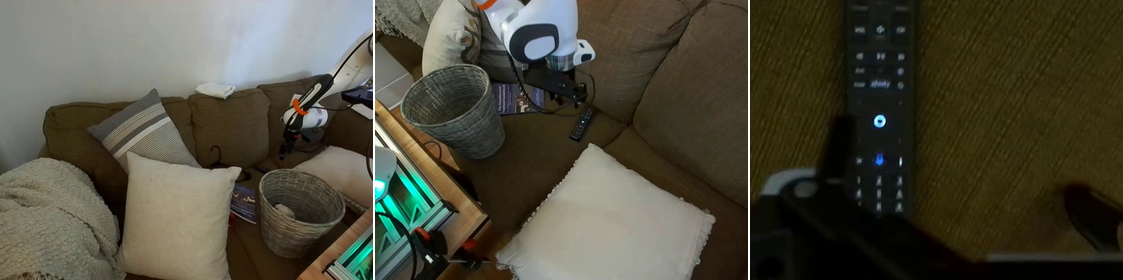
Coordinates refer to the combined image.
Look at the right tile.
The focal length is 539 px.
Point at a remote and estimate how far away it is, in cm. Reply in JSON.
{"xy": [880, 99], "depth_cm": 34.4}
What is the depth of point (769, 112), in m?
0.363
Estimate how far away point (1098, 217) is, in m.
0.369
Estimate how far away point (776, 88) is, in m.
0.359
